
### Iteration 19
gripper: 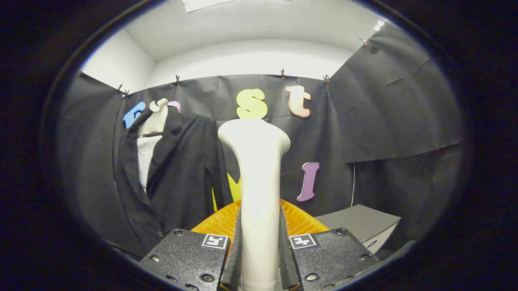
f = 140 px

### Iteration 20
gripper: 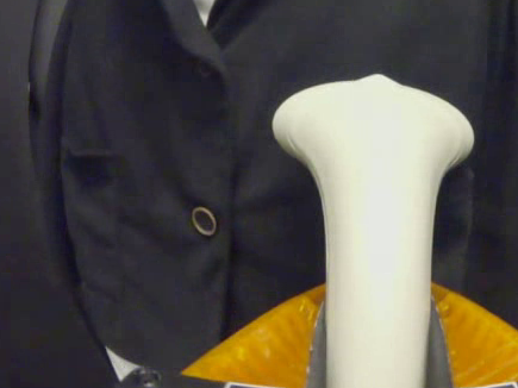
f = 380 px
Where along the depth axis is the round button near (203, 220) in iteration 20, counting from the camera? 271 mm
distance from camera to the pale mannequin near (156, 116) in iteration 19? 343 mm
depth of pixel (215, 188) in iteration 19 322 mm
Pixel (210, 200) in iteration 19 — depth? 299 mm
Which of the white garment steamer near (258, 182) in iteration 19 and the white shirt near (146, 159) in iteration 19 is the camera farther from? The white shirt
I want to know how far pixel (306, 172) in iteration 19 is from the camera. 834 mm
